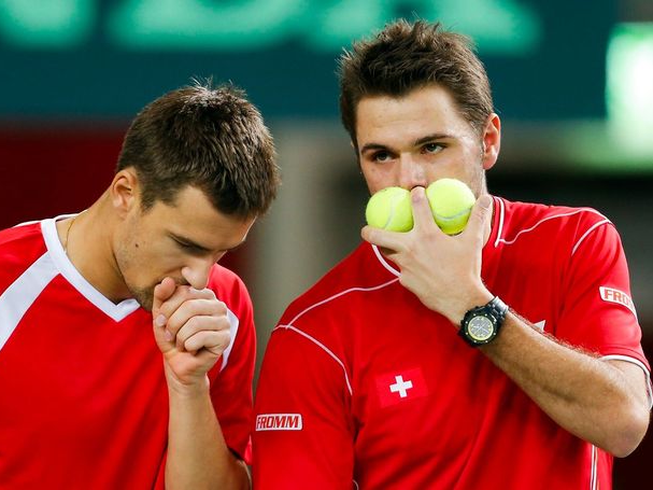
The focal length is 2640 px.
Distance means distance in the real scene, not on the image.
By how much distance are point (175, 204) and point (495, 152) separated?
118 centimetres

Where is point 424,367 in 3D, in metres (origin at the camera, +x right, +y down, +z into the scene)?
(0.31, 0.39, 8.37)

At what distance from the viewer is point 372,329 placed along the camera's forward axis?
850cm

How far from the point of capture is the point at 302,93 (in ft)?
38.9

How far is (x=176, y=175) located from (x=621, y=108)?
241 inches

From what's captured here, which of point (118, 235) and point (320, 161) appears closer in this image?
point (118, 235)

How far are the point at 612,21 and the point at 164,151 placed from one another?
3.64 m

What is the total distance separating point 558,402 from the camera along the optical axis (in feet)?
25.2

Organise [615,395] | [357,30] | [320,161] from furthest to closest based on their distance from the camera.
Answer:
[320,161] > [357,30] > [615,395]

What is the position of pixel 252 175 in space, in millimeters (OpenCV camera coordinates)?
(-244, -230, 8657)

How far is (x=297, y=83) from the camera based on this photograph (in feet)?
38.9

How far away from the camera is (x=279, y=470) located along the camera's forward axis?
831 centimetres

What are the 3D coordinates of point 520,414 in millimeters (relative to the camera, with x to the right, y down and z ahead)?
(603, 526, 8200)

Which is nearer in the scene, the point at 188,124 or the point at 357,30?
the point at 188,124

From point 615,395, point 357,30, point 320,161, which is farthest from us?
point 320,161

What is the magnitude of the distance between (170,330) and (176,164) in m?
0.64

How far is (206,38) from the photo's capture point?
11.9m

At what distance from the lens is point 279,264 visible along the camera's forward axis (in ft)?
66.2

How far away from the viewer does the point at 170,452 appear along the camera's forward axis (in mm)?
8565

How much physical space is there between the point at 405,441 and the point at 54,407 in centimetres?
124

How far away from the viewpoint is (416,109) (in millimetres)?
8460

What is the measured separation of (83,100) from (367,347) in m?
3.80

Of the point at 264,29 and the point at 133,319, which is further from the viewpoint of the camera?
the point at 264,29
